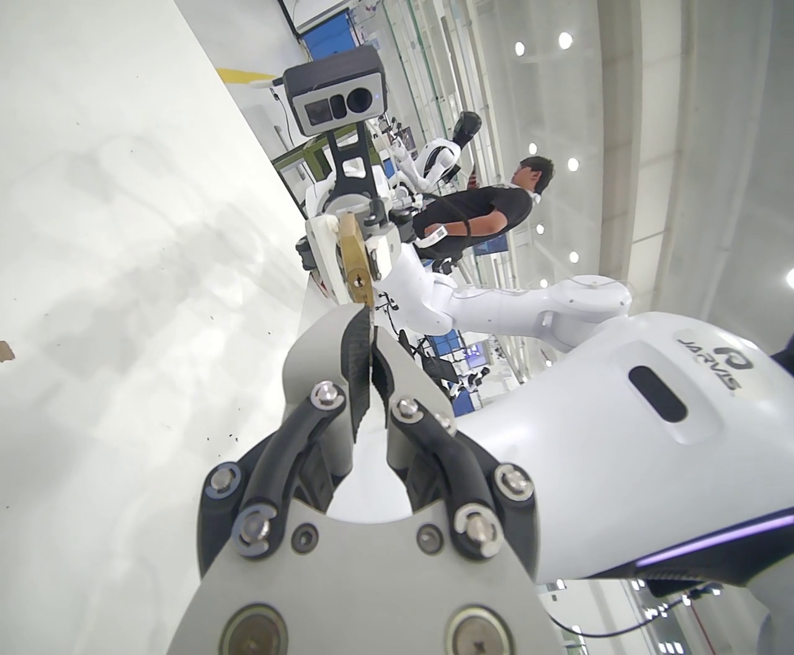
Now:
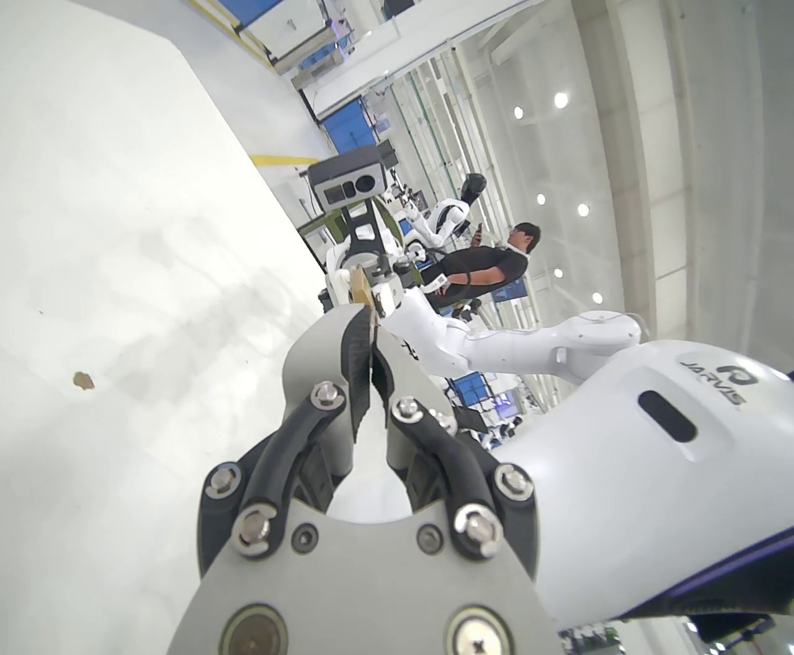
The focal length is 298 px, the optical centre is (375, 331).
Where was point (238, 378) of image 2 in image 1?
[202, 337]
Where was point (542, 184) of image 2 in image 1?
[535, 132]
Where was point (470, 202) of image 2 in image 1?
[462, 145]
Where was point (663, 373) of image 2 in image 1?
[659, 350]
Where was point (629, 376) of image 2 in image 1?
[623, 349]
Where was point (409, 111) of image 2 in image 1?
[402, 33]
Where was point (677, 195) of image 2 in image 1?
[667, 158]
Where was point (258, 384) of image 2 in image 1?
[226, 343]
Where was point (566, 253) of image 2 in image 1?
[550, 209]
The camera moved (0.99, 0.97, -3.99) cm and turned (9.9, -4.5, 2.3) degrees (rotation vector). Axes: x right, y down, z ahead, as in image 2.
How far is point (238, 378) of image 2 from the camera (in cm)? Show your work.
Same point in image 1: (202, 337)
Lens distortion: small
Corrected for the turn = (202, 337) rotated by (-9.9, 4.5, -2.3) degrees = (230, 394)
Disparity in y = 394 - 378 = 16 px
Pixels from centre = 394 - 331 = 63 px
Depth = (focal length * move down - pixels from centre * move ahead) / disparity = (298 * 0.97 - 63 * (-3.99)) / 16 = (289.06 - (-251.37)) / 16 = 540.43 / 16 = 33.8 cm
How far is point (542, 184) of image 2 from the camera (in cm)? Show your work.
Same point in image 1: (535, 132)
Lens distortion: too large to triangulate
Depth: about 473.2 cm
